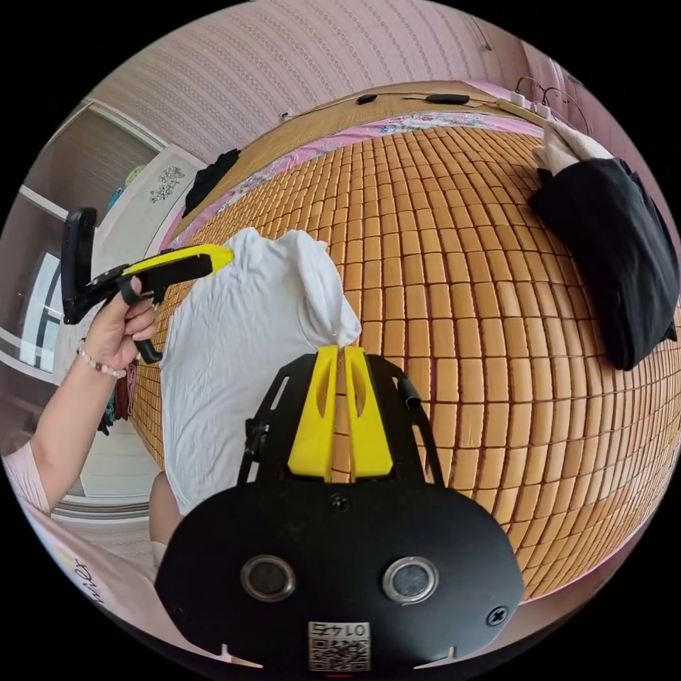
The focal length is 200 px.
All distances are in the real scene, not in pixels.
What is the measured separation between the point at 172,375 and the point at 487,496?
58.7 cm

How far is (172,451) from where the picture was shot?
31.2 centimetres

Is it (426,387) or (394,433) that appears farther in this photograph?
(426,387)

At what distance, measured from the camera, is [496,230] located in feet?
0.529

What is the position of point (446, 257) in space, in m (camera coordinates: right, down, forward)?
(0.115, -0.095, 0.182)

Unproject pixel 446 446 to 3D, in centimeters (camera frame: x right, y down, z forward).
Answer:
(9.2, 8.4, 14.3)

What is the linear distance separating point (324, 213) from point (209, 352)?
1.002 feet

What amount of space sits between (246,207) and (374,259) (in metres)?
0.449

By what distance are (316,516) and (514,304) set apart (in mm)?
217

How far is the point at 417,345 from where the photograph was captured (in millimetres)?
176

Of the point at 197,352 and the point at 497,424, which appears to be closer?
the point at 497,424

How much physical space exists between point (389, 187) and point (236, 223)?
39.8 cm

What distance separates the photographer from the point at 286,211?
32.3 cm

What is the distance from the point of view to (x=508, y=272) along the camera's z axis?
0.149 metres

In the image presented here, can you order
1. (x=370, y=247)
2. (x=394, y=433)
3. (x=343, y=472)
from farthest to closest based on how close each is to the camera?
(x=370, y=247), (x=343, y=472), (x=394, y=433)

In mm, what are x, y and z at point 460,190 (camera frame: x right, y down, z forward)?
(165, -212, 190)

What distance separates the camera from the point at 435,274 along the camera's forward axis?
0.603ft

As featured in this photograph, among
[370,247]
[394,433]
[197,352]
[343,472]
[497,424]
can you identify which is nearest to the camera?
[394,433]

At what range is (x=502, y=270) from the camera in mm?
152

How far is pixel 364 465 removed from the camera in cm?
5.9

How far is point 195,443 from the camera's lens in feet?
0.926

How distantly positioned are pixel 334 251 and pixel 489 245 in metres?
0.189

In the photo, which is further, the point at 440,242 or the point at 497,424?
the point at 440,242
